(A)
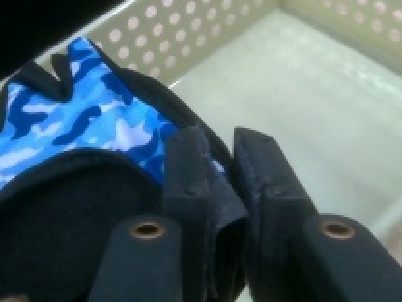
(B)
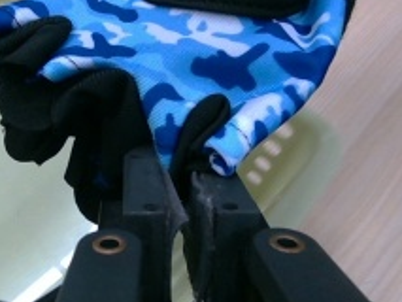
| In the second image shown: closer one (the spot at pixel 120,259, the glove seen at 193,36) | the spot at pixel 120,259 |
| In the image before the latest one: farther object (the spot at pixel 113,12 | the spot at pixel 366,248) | the spot at pixel 113,12 |
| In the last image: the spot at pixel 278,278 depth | 61 millimetres |
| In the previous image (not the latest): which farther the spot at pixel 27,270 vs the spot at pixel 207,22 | the spot at pixel 207,22 |
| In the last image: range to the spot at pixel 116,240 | 66 millimetres |
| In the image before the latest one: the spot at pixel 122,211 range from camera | 94 millimetres |
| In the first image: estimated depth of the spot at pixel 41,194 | 94 millimetres |
